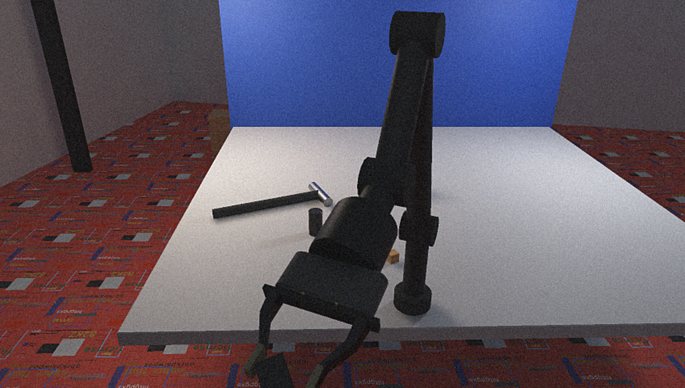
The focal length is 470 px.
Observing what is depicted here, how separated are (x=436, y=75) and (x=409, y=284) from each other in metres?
1.148

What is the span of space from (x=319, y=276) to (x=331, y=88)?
4.669 ft

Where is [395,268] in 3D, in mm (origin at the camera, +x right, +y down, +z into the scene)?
(110, 155, 979)

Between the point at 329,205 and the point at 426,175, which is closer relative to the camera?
the point at 426,175

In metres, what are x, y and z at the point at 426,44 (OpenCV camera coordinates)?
(0.099, -0.175, 0.552)

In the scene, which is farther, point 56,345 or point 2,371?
point 56,345

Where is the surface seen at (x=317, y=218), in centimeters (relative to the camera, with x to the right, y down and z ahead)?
(-5.6, 5.6, 107.2)

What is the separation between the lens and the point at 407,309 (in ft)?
2.751

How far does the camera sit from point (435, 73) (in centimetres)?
177.8

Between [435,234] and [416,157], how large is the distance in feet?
0.598

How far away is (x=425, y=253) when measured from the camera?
2.648 feet

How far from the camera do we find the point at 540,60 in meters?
1.770

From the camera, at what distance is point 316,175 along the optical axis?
141.3 cm

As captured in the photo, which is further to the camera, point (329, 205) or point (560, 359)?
point (560, 359)

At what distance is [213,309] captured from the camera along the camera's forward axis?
857 millimetres

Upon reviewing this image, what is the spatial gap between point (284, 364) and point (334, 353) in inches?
1.61

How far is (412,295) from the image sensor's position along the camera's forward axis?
84.1 cm

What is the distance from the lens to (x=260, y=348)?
15.70 inches

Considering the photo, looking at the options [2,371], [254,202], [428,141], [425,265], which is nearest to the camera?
[428,141]

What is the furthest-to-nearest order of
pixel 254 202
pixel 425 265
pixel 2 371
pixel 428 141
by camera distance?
pixel 2 371
pixel 254 202
pixel 425 265
pixel 428 141

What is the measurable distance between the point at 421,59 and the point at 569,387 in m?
1.400

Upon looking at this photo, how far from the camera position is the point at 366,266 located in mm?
451

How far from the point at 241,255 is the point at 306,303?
613 millimetres
